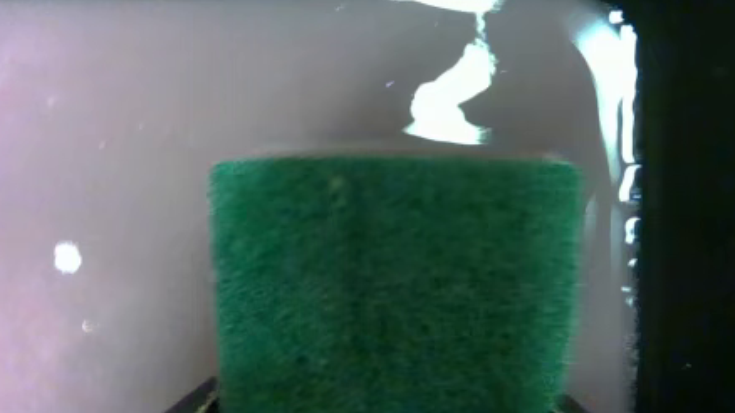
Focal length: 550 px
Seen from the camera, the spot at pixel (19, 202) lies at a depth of 11 cm.
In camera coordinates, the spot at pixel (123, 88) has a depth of 11 cm.
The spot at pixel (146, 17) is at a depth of 11 cm.
